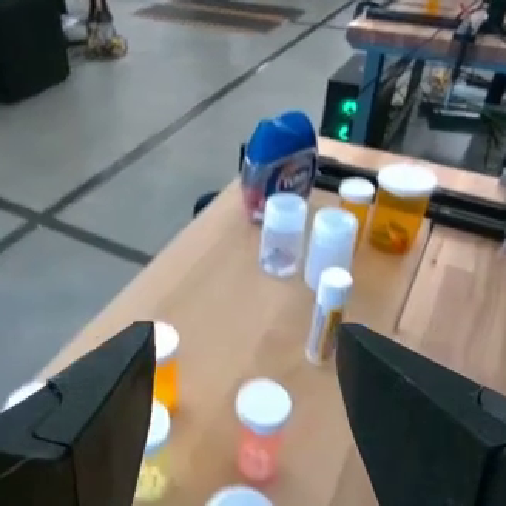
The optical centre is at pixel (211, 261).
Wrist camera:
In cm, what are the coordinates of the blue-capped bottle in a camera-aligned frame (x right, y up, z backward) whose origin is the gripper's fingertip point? (4.9, 11.2, -31.1)
